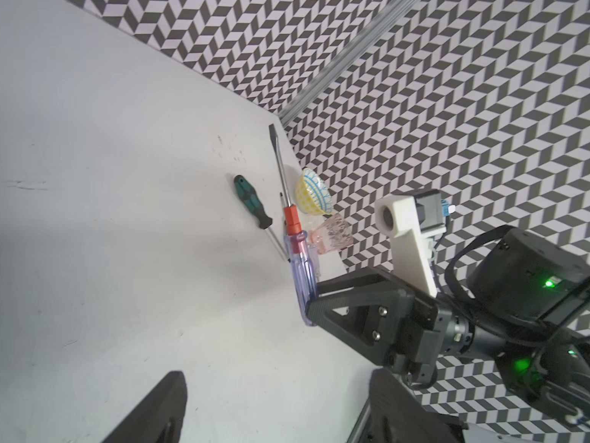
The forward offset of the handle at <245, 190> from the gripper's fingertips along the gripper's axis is 37 centimetres.
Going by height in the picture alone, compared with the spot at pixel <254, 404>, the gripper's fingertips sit higher.
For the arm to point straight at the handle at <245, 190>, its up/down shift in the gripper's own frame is 6 centimetres down.
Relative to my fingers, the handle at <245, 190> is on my left.
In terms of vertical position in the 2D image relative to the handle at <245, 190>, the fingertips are further down.
